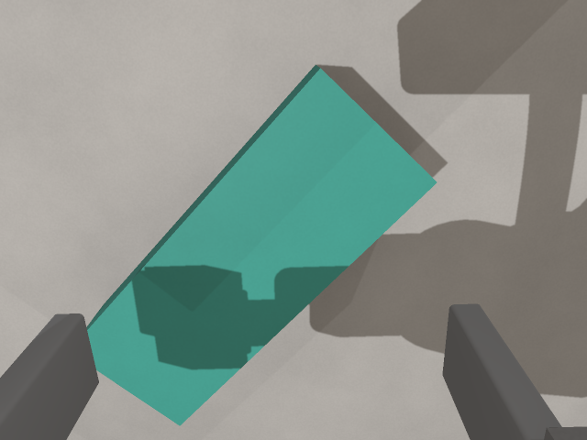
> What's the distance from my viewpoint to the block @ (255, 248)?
Approximately 141 mm.
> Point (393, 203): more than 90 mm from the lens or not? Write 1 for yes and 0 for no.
1
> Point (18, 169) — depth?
Approximately 163 mm.
